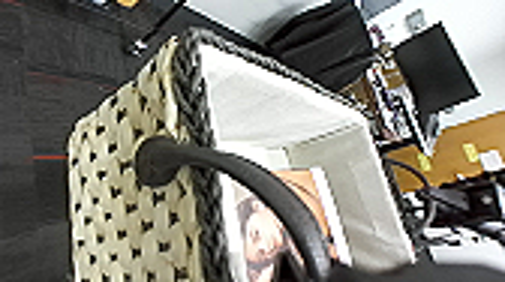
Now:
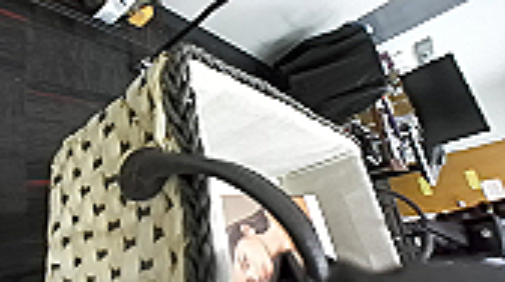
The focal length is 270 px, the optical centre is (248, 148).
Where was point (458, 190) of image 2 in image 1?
[456, 163]
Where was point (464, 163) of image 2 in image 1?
[461, 136]
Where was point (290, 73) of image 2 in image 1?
[282, 49]
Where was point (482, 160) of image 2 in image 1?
[479, 133]
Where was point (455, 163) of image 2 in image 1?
[452, 137]
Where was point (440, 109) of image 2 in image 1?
[431, 79]
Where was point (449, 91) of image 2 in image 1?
[439, 60]
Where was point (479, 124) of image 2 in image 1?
[470, 92]
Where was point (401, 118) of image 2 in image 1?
[393, 91]
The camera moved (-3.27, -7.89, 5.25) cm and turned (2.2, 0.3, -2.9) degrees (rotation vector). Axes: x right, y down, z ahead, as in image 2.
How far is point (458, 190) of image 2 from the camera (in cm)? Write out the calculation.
In image 1: (456, 163)
Lens distortion: small
Corrected for the turn = (456, 163) rotated by (-2.2, -0.3, 2.9) degrees = (453, 184)
Shift in y = 184 - 190 = -6 px, too small to triangulate
Estimated depth ≈ 403.3 cm
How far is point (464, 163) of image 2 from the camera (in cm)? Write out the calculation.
In image 1: (461, 136)
Lens distortion: small
Corrected for the turn = (461, 136) rotated by (-2.2, -0.3, 2.9) degrees = (459, 157)
Shift in y = 157 - 163 = -6 px, too small to triangulate
Estimated depth ≈ 404.0 cm
